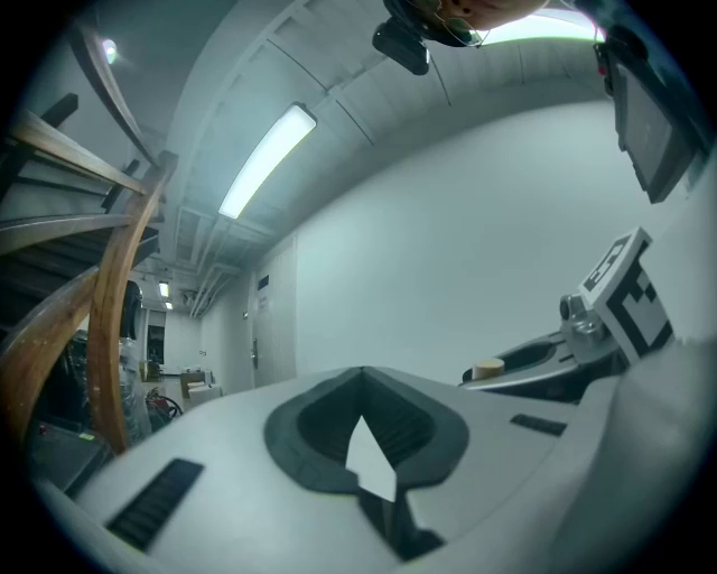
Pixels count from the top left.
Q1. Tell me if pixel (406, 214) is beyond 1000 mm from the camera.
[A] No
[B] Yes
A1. [A]

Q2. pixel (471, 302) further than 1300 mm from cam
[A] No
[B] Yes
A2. [A]

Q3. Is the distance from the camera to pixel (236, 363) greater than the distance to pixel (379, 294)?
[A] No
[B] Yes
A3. [B]

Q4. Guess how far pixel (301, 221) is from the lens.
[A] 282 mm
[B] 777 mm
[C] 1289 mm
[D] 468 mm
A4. [C]

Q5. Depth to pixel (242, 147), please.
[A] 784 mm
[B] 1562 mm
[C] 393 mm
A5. [A]

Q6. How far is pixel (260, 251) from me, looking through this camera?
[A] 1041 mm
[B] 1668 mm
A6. [B]

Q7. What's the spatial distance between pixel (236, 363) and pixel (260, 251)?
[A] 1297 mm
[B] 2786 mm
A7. [A]

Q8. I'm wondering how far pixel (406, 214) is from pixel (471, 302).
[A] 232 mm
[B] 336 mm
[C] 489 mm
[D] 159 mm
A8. [C]

